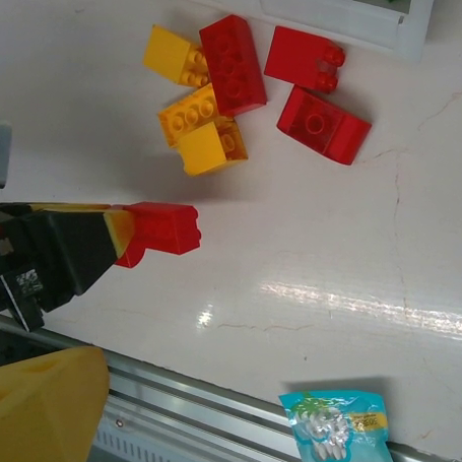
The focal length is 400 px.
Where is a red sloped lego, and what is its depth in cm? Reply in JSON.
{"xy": [227, 43], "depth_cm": 28.7}
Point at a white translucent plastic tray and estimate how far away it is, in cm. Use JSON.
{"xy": [358, 17], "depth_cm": 22.5}
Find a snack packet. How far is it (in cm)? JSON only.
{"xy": [338, 425], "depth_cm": 31.7}
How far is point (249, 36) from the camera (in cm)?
29.0
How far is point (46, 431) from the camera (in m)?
0.073
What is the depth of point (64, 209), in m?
0.290
